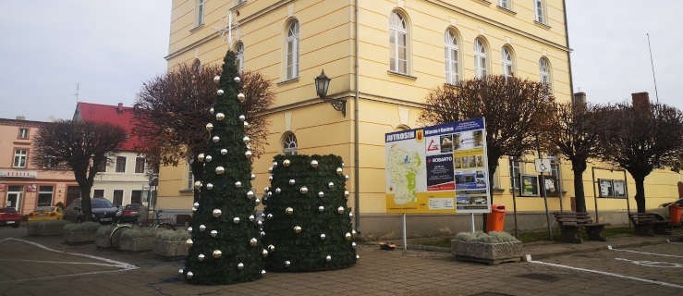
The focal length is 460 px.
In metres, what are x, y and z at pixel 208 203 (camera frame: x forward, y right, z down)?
(7.61, -2.22, 0.92)

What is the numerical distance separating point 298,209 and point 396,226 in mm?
5748

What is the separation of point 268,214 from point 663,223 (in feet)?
45.6

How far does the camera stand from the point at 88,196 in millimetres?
19484

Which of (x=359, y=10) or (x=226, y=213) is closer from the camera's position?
(x=226, y=213)

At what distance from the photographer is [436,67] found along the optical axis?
52.9 ft

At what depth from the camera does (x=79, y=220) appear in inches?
812

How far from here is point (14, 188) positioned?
41656mm

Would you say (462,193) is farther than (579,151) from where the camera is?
No

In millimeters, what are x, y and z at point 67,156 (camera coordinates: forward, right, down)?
(19906, -11924, 383)

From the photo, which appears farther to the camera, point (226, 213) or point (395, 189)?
point (395, 189)

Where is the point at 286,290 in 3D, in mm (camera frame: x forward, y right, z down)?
(6699, -800, 2095)

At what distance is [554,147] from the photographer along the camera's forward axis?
1389 centimetres

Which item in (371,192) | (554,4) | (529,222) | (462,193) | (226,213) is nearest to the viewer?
(226,213)

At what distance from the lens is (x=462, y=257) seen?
9328 millimetres

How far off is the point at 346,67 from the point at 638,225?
36.0ft

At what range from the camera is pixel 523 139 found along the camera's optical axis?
12.0 meters

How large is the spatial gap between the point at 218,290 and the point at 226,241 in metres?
0.86

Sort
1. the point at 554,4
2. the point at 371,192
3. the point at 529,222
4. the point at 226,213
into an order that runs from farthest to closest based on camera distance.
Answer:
the point at 554,4
the point at 529,222
the point at 371,192
the point at 226,213

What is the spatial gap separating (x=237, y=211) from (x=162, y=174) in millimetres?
15835

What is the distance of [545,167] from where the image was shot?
12.9 meters

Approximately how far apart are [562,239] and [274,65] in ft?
35.8

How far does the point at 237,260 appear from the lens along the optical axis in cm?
740
